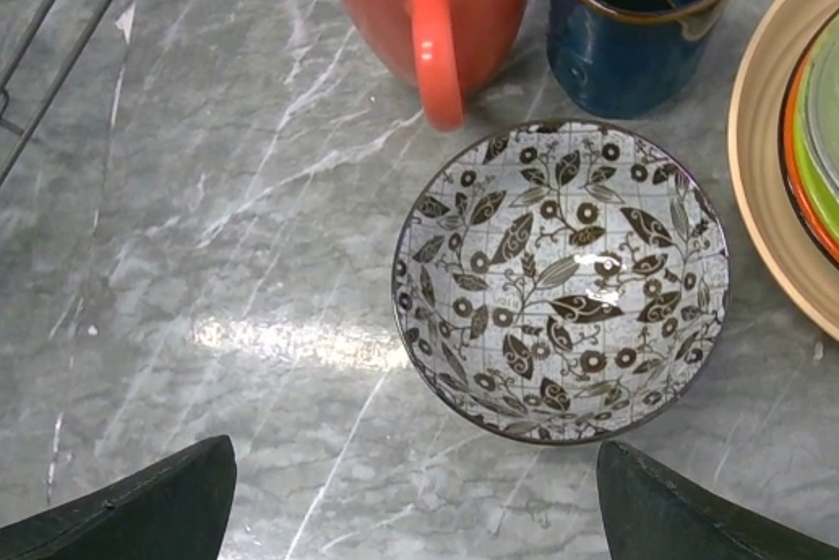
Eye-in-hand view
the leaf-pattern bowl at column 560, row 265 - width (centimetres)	12
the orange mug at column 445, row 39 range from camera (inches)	8
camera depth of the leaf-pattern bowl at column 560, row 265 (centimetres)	27
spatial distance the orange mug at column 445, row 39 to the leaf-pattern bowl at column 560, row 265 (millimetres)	103
